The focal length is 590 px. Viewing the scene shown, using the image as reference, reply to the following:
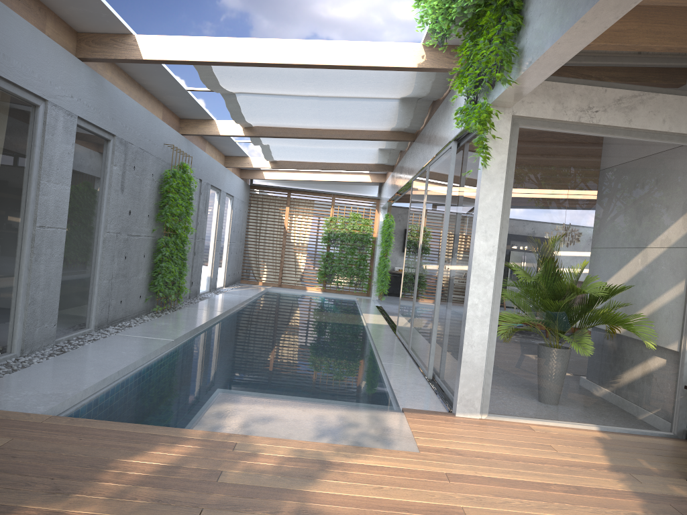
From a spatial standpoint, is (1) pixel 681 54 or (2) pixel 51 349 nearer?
(1) pixel 681 54

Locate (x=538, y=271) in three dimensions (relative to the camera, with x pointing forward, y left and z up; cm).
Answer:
(522, -171, -12)

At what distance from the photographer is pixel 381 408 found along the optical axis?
18.1 feet

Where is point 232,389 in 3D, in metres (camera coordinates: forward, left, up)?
(5.65, 1.05, -1.25)

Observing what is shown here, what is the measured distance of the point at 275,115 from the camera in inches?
372

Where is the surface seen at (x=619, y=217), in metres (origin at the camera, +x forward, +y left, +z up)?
(5.22, -2.42, 0.35)

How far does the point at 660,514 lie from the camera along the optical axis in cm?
345

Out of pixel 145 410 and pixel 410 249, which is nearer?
pixel 145 410

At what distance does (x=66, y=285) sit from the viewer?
21.9 ft

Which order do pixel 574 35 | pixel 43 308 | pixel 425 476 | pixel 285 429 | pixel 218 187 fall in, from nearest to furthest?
1. pixel 574 35
2. pixel 425 476
3. pixel 285 429
4. pixel 43 308
5. pixel 218 187

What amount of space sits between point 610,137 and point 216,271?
36.2 ft

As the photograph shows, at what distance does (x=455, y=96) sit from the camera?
5813 millimetres

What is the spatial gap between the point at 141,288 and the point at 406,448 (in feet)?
20.0

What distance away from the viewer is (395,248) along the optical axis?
20373 millimetres

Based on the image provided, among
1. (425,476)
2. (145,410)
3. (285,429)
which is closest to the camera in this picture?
(425,476)

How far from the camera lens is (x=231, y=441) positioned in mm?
3930

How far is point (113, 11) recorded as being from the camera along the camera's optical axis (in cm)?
581

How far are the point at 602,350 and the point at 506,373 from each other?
2.86 feet

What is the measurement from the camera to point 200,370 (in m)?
6.29

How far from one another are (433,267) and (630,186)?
2.56 m

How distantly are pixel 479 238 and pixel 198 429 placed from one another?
277 centimetres

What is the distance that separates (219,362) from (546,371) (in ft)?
11.7

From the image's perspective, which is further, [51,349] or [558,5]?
[51,349]
